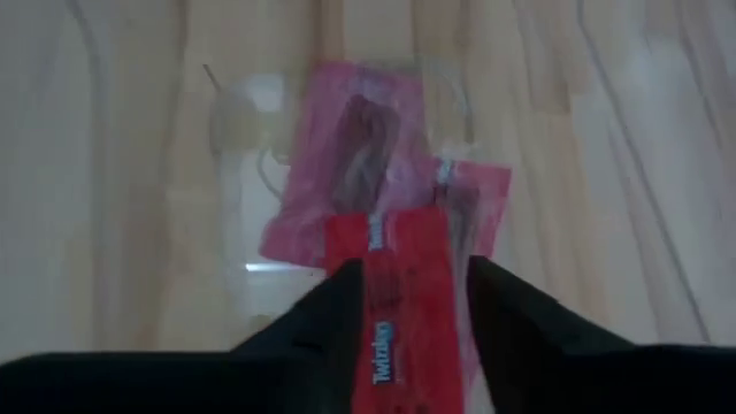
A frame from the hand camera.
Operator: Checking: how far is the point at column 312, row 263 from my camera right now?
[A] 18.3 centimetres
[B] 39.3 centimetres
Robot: A
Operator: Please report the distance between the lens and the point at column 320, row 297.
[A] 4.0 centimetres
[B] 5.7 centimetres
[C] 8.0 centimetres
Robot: C
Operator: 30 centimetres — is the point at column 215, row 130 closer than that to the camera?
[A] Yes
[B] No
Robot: A
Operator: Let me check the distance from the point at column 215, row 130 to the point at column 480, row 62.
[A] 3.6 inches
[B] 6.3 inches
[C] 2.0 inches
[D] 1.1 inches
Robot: B
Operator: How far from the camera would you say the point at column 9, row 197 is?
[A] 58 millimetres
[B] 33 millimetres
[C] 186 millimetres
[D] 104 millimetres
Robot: C
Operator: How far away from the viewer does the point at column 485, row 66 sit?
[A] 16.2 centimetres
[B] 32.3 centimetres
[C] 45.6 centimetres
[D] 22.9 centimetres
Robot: D
